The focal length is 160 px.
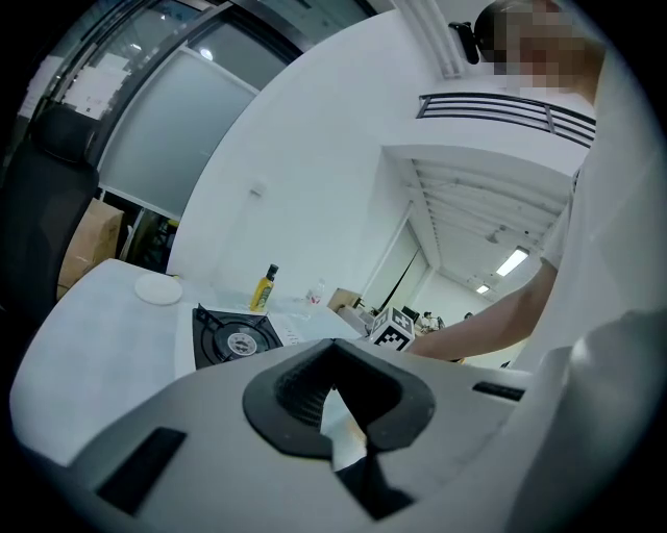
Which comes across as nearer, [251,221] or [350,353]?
[350,353]

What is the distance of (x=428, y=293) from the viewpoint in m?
4.856

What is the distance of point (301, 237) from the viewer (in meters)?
1.364

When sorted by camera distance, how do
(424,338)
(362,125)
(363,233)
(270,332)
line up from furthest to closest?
1. (363,233)
2. (362,125)
3. (270,332)
4. (424,338)

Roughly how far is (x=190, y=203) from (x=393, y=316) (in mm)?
1189

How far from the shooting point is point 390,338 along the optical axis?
0.883 ft

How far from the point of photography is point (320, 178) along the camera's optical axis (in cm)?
123.0

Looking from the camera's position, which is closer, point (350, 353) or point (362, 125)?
point (350, 353)

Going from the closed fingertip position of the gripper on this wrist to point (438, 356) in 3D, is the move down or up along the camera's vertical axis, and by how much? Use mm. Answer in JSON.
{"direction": "down", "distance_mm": 136}

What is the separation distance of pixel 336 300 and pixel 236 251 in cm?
137.1

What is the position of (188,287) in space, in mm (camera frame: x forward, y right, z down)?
(454, -521, 89)

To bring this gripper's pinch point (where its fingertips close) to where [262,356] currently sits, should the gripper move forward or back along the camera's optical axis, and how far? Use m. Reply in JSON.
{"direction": "back", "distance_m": 0.030}

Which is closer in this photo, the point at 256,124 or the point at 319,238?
the point at 256,124

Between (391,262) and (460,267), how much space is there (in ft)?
9.594

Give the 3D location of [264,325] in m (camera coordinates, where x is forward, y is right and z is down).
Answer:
(0.413, -0.190, 0.177)

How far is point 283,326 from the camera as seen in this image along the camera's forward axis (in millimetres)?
460

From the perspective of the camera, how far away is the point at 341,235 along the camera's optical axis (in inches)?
65.00

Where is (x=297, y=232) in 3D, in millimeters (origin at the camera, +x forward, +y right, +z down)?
(1316, -286, -265)

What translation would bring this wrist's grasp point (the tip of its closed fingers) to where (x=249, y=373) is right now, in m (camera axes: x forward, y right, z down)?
(-0.048, -0.047, 0.000)

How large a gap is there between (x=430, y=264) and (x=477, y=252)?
7.506 feet

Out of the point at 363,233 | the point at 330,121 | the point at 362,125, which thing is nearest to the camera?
the point at 330,121

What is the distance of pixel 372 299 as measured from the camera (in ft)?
10.601

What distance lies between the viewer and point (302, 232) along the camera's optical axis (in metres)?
1.351

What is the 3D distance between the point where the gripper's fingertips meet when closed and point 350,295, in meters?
2.132

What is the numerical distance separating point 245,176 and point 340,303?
1.813 metres

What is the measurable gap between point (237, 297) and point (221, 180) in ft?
2.501

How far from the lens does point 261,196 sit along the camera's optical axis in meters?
1.017
